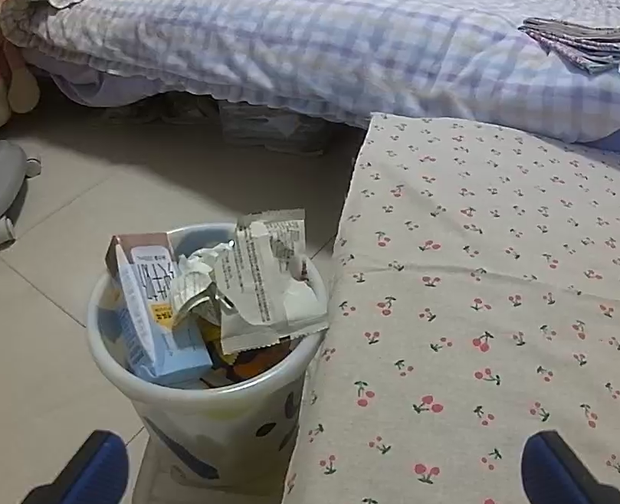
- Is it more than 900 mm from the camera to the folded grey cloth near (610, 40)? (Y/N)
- N.
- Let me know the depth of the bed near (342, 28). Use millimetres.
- Around 704 mm.
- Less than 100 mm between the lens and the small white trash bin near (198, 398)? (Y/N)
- N.
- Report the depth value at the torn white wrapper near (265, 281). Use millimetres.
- Around 323 mm.
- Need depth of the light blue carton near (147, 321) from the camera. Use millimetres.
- Around 316 mm.
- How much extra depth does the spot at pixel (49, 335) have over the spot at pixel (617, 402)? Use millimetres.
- Around 445 mm.
